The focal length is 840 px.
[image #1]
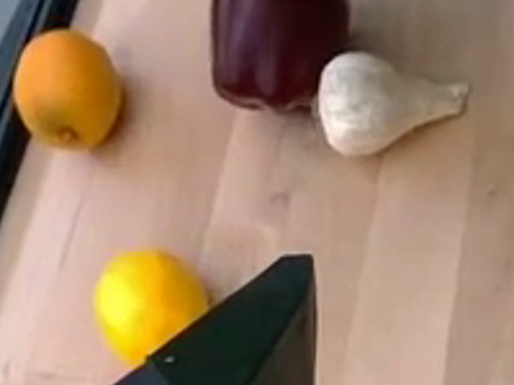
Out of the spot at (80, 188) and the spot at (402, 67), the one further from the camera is the spot at (80, 188).
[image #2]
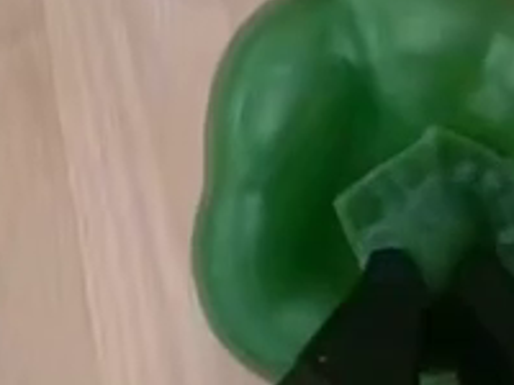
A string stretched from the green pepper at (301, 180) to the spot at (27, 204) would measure 11 cm.
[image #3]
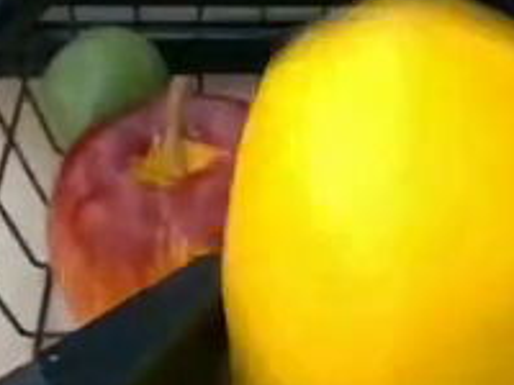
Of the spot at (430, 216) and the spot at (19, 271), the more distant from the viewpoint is the spot at (19, 271).
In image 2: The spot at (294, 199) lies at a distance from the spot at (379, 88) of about 2 cm.
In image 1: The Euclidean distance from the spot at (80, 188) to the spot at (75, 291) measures 7 cm.
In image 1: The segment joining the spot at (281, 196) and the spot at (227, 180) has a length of 4 cm.
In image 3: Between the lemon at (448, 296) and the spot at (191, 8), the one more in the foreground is the lemon at (448, 296).
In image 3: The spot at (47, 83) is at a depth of 32 cm.
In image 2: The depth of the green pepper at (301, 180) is 12 cm.
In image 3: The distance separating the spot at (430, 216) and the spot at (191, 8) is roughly 34 cm.
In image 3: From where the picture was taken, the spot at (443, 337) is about 7 cm away.
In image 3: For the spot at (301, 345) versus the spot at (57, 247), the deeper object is the spot at (57, 247).
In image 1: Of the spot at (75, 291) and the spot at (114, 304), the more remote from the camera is the spot at (75, 291).
